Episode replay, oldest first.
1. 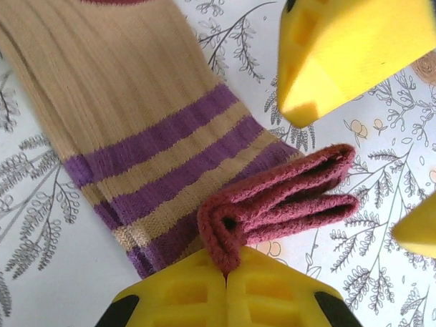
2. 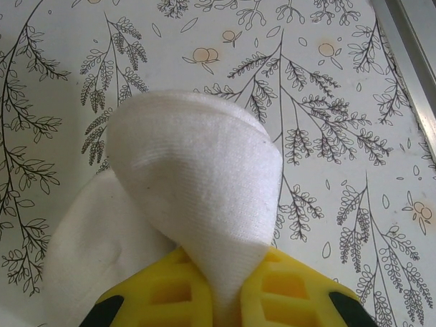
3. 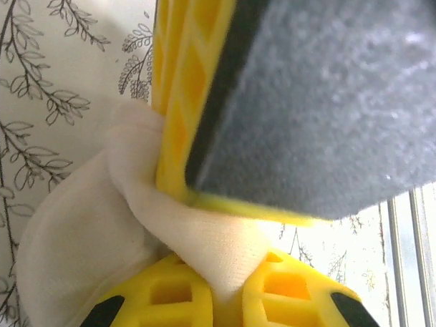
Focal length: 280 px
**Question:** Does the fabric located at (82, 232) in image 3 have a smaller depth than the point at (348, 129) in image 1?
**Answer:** yes

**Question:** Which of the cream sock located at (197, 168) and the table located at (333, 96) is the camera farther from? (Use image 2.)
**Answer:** the table

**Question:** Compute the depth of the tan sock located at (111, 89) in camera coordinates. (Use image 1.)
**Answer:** 4.8 inches

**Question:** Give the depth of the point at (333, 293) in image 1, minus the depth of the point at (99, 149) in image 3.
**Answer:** -1.4 inches

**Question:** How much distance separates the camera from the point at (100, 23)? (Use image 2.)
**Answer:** 6.1 inches

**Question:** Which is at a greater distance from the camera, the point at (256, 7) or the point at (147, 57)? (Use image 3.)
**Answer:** the point at (147, 57)

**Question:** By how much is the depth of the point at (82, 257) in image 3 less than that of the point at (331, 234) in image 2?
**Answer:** 1.6 inches

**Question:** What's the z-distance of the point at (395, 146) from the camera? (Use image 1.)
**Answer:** 7.2 inches

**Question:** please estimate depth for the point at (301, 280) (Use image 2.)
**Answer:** 2.7 inches

